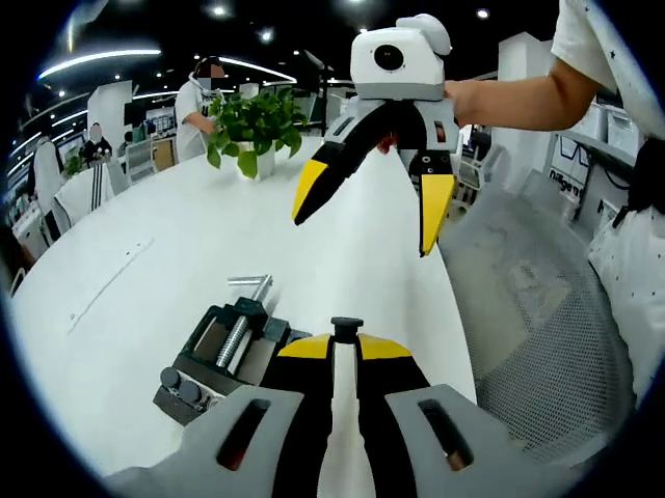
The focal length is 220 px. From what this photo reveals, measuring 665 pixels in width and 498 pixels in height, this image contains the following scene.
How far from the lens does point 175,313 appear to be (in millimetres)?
222

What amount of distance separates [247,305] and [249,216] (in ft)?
0.98

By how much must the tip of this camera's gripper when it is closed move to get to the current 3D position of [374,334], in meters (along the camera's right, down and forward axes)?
(0.038, 0.051, 0.124)

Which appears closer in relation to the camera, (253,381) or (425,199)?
(425,199)

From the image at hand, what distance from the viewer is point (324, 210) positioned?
0.51 meters

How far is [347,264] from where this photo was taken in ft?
1.14

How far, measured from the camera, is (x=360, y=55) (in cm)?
12.4

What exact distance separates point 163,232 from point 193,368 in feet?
1.26

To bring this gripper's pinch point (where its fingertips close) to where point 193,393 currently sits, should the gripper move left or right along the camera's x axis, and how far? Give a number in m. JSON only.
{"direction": "left", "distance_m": 0.109}

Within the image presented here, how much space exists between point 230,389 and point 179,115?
64.76 inches

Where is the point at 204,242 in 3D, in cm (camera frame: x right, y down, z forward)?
(-25.8, 0.2, 36.2)

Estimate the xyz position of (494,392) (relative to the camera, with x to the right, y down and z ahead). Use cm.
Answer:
(17.3, 17.0, 15.4)

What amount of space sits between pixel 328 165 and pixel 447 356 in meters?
0.24

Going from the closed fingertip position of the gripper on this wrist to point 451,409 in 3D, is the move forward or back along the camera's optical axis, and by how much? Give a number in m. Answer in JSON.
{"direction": "back", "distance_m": 0.072}

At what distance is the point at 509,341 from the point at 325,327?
228mm

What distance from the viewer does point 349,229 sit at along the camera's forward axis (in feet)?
1.45

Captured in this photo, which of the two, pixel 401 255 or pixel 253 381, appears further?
pixel 401 255

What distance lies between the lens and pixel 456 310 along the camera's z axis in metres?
0.27

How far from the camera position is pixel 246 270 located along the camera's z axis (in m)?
0.31

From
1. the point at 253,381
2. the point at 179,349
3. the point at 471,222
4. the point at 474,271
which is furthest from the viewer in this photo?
the point at 471,222

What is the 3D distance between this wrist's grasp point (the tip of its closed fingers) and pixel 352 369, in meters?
0.11

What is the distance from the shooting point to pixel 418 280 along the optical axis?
32.6 cm

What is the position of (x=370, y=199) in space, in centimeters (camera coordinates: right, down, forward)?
(8.4, -11.4, 58.7)

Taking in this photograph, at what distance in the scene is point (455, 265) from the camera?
1.120ft

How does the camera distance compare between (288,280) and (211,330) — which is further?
(288,280)

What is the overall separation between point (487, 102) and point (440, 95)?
0.336 feet

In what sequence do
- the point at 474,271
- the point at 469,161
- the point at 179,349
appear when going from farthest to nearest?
the point at 469,161, the point at 474,271, the point at 179,349
